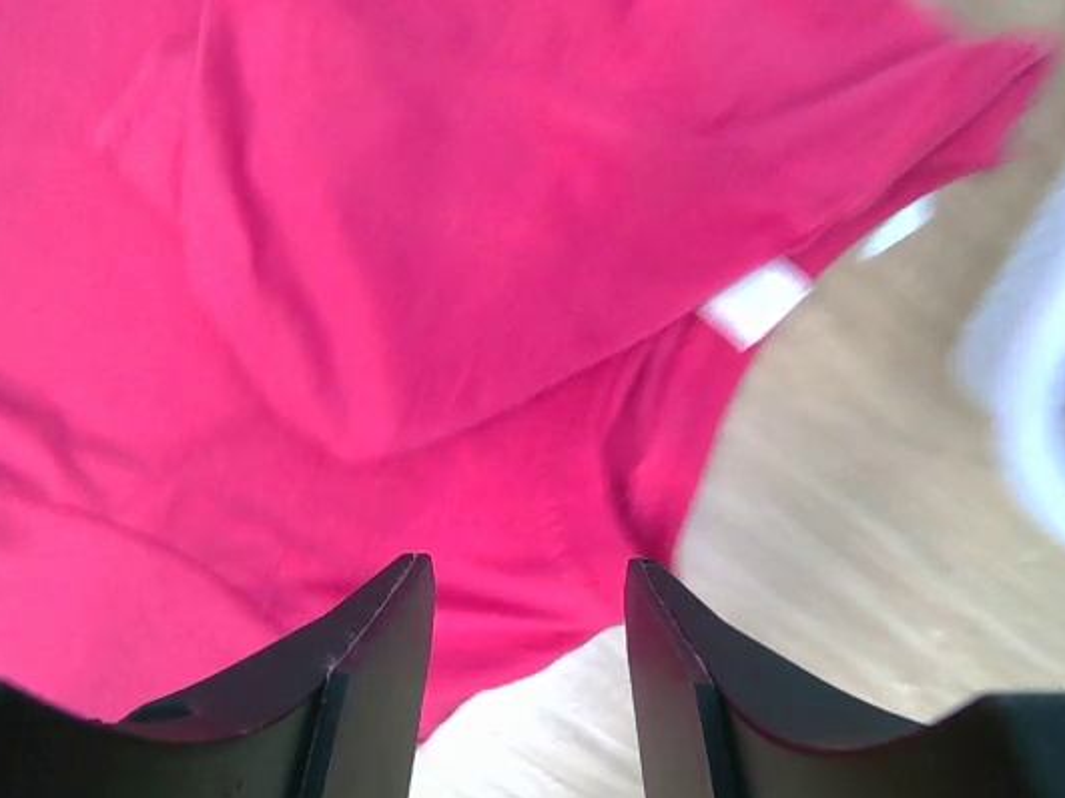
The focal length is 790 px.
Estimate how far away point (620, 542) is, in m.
0.277
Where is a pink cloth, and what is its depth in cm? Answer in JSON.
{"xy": [368, 319], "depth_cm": 26.4}
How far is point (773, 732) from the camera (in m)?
0.067
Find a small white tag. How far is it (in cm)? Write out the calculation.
Position in the image: (765, 295)
Opposite edges: (722, 332), (794, 265)
Size in the image = sqrt((794 - 722)^2 + (332 - 265)^2) = 98 px
True size ≈ 3.2 cm
Distance from the camera = focal length * true size / size in the image = 790 * 3.2 / 98 = 25.8 cm
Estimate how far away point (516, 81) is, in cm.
25.2
